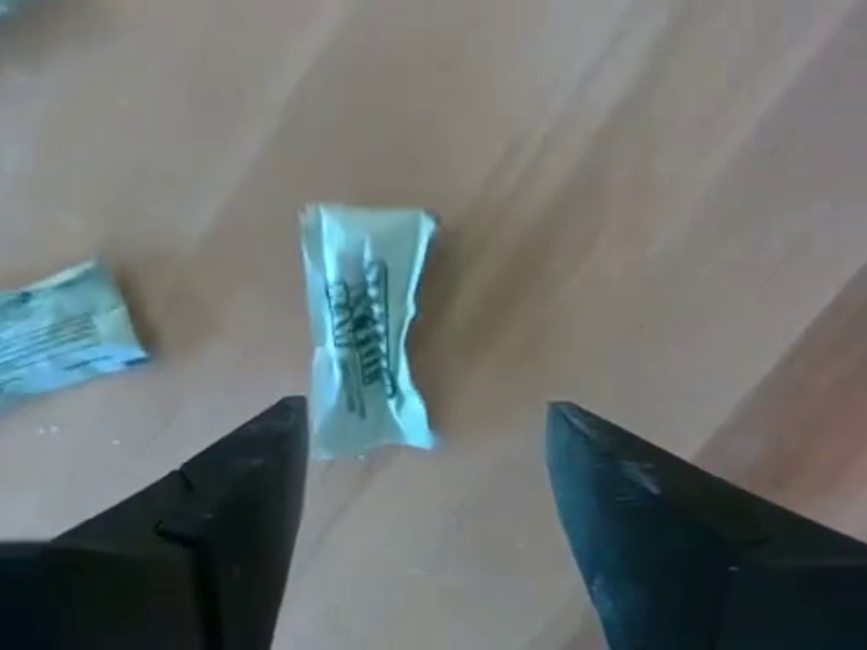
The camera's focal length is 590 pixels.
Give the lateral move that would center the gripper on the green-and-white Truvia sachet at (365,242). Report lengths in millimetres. Left: 14 mm.
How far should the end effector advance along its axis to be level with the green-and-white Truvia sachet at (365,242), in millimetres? 37 mm.
